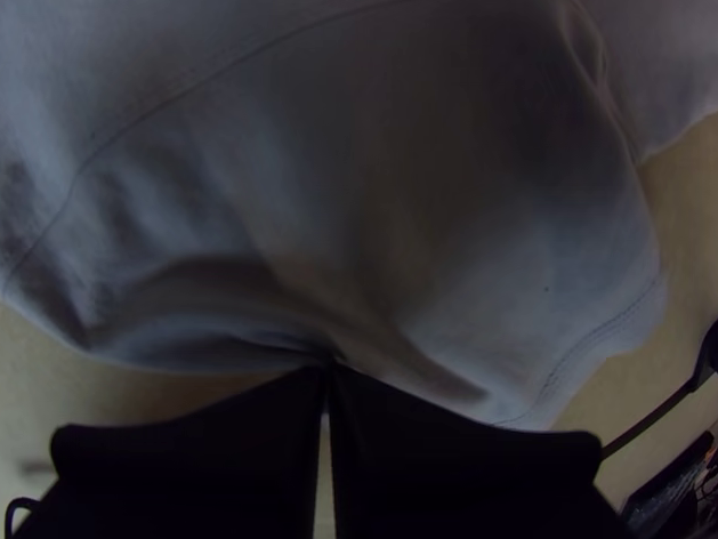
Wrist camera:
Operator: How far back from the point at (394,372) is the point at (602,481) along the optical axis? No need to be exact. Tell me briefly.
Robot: Estimated 8 cm.
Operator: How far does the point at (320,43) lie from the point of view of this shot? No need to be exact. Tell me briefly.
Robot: Roughly 8 cm from the viewpoint.
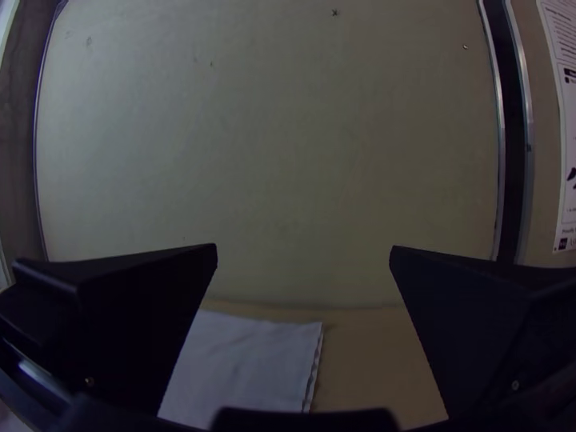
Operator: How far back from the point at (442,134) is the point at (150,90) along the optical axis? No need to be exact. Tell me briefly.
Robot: Estimated 10 cm.
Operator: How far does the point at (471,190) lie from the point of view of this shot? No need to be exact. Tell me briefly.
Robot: Roughly 50 cm from the viewpoint.
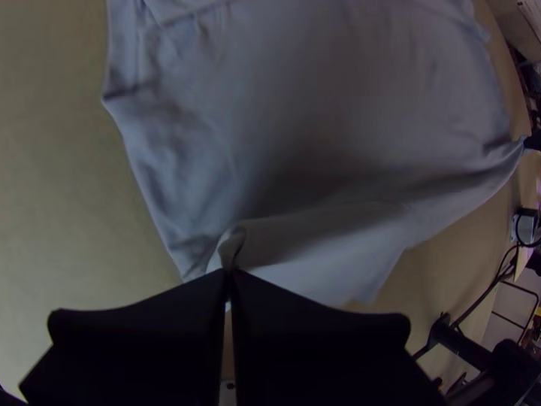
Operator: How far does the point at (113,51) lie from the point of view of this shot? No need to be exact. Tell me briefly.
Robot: Roughly 15 cm from the viewpoint.
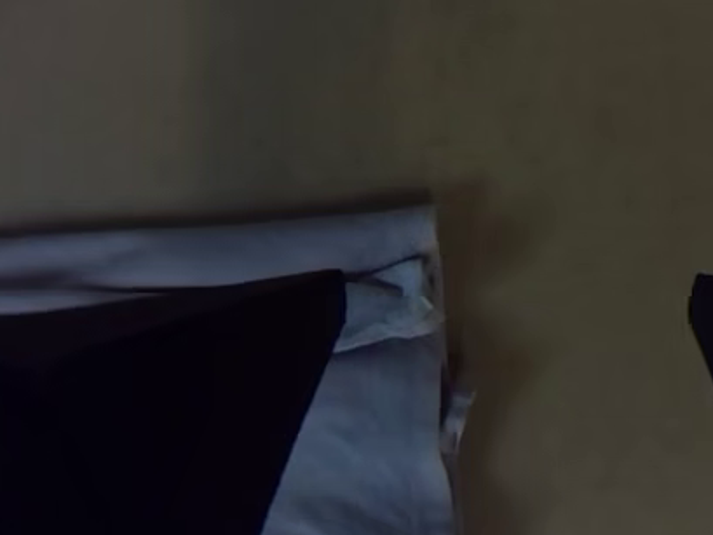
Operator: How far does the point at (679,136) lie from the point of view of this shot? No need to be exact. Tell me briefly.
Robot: Roughly 25 cm from the viewpoint.
